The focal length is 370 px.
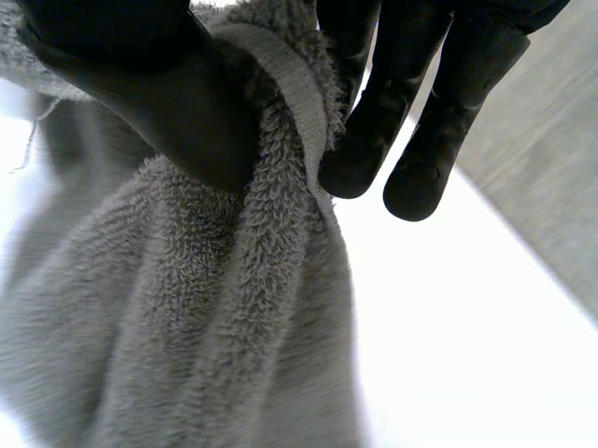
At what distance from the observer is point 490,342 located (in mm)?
400

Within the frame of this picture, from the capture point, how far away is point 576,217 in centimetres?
53.6

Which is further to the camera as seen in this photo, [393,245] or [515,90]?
[515,90]

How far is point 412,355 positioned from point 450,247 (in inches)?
7.80

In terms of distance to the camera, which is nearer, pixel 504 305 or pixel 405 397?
pixel 405 397

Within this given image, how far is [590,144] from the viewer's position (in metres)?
0.51

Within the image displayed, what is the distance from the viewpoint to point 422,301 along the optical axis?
0.40 meters

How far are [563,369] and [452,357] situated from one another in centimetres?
17.4

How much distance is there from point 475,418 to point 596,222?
0.37 meters

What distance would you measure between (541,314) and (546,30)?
41.4cm

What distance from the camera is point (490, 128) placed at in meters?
0.62

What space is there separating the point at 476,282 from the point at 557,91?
0.32m

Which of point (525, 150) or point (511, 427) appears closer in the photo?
point (511, 427)

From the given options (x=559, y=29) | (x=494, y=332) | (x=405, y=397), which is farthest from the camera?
(x=559, y=29)

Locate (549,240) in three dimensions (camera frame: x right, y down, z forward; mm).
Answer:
(395, 30, 567)

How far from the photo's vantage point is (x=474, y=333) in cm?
39.8

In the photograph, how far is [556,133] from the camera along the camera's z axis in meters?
0.55

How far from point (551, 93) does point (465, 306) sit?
0.36 metres

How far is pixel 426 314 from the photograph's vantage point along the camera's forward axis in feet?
1.27

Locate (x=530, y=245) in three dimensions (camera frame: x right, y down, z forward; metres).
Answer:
(0.378, 0.039, 0.589)

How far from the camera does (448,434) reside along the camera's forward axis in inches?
12.11

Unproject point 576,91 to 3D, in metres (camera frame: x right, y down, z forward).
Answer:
(0.400, -0.185, 0.521)

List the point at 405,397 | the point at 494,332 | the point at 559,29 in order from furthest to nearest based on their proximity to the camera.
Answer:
the point at 559,29
the point at 494,332
the point at 405,397
